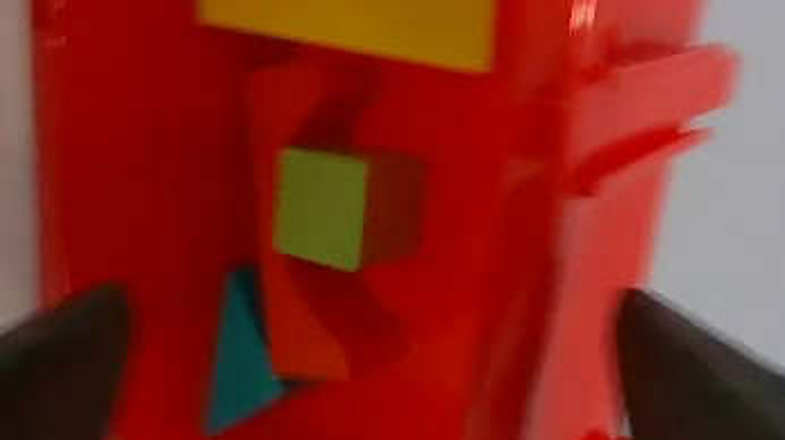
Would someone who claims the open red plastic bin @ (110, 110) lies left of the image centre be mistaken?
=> no
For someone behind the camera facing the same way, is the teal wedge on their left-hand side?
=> yes
